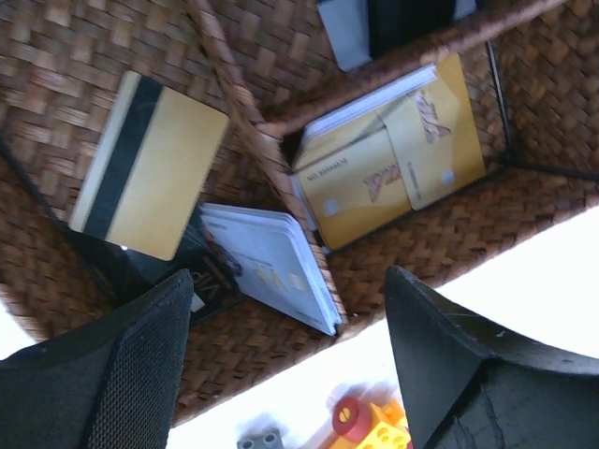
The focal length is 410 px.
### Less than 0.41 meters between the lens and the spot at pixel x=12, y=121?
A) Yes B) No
A) Yes

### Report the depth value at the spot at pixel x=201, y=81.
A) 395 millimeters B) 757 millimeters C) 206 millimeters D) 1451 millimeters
C) 206 millimeters

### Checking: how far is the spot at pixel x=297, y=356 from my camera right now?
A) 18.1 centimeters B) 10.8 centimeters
A) 18.1 centimeters

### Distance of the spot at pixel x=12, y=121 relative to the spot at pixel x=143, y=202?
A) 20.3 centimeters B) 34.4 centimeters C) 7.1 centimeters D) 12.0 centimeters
C) 7.1 centimeters

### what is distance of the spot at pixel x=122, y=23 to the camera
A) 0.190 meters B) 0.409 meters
A) 0.190 meters

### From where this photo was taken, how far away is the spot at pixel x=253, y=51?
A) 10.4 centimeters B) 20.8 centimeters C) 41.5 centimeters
B) 20.8 centimeters

